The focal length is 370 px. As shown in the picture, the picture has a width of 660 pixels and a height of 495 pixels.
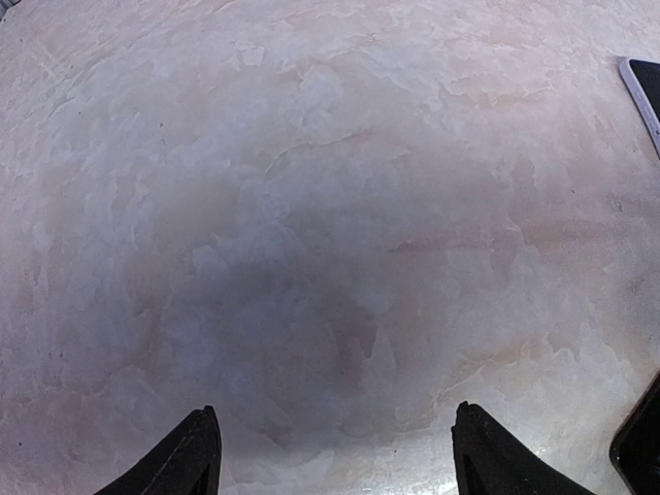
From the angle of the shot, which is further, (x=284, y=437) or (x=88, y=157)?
(x=88, y=157)

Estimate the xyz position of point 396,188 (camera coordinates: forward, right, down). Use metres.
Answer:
(0.178, 0.033, -0.030)

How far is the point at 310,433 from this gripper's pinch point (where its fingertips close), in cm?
6.8

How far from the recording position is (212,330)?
0.17m

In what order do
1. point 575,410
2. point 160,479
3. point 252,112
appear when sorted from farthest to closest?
point 252,112 → point 575,410 → point 160,479

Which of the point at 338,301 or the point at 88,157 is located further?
the point at 88,157

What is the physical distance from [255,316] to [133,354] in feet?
0.23

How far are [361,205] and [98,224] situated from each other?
0.494 feet

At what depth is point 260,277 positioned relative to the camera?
17.1 centimetres

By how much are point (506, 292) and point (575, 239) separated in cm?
5.4

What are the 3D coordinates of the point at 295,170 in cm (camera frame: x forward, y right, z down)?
(18.3, -1.8, -4.0)

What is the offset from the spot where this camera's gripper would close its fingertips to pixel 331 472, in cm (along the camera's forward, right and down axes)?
(5.2, -0.1, 5.3)

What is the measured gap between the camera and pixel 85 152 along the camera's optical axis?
7.71 inches

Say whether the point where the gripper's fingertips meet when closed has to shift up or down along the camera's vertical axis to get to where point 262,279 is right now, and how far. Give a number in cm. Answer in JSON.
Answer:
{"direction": "up", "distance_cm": 3.6}

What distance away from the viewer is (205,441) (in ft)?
0.28

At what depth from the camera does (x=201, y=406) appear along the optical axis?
0.16 metres

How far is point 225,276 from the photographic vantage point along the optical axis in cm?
17.1

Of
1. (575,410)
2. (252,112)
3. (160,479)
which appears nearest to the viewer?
(160,479)

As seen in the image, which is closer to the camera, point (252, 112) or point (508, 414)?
point (508, 414)

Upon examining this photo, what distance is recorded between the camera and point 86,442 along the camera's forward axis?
0.15 m

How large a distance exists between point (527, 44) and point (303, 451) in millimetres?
282

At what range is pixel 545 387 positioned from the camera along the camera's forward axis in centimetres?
15.0

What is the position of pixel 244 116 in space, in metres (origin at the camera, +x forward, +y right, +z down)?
(0.193, -0.049, -0.075)

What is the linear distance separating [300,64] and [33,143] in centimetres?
20.9

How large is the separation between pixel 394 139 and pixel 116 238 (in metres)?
0.16

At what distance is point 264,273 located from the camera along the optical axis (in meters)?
0.17

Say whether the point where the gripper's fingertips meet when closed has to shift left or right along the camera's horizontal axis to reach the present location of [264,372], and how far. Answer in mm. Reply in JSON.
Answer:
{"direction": "left", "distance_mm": 32}
